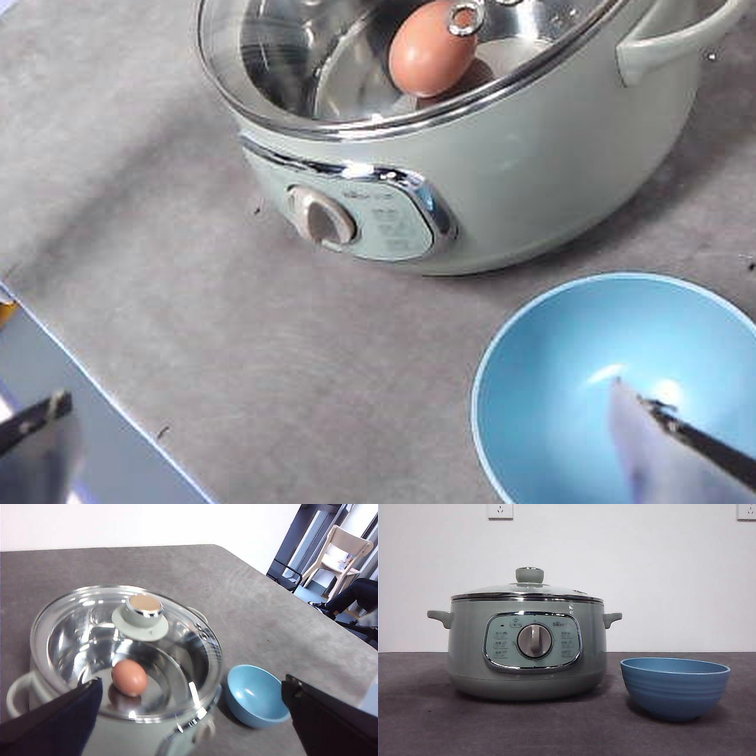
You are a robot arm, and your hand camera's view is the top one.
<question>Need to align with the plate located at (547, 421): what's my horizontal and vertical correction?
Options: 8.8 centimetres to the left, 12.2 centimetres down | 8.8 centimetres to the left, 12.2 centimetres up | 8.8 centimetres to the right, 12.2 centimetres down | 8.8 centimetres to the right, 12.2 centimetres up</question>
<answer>8.8 centimetres to the right, 12.2 centimetres down</answer>
